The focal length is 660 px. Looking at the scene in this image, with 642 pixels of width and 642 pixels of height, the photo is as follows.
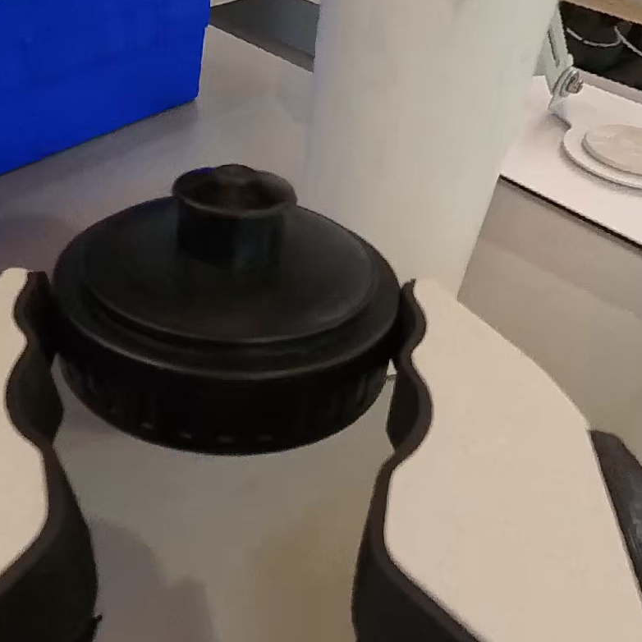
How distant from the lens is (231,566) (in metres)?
0.22

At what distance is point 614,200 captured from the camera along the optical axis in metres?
0.42

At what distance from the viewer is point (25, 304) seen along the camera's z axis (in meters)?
0.11

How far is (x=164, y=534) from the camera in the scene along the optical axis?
8.84 inches

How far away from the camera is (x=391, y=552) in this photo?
0.07 m

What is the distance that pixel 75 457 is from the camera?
24.1 cm

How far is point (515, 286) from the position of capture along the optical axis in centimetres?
35.5

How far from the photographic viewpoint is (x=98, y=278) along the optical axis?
10.6 cm
